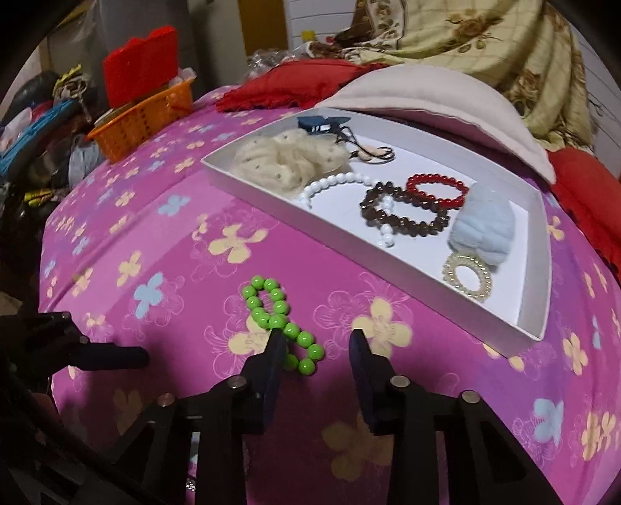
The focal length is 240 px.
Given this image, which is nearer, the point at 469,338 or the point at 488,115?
the point at 469,338

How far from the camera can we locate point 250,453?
9.9 cm

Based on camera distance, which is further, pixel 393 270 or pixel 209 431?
pixel 393 270

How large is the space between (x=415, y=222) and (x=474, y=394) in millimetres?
139

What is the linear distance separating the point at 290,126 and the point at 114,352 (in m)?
0.332

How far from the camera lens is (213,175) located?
0.220 meters

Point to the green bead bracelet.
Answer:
(278, 322)

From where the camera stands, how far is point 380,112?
326mm

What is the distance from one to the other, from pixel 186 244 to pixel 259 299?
0.101 m

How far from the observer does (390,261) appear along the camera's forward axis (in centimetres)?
13.6

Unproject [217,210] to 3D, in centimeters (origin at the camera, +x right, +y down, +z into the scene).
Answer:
(-9.3, -6.4, 21.5)

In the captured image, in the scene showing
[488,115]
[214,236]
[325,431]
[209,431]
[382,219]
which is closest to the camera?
[209,431]

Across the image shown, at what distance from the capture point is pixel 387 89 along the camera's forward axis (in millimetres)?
293

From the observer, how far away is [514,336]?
9.7cm

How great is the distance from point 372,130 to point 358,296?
253mm

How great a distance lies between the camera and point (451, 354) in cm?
12.2

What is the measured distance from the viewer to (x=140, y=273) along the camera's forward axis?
17.8 cm

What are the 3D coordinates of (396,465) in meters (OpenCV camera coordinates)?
(0.022, 0.050, 0.046)
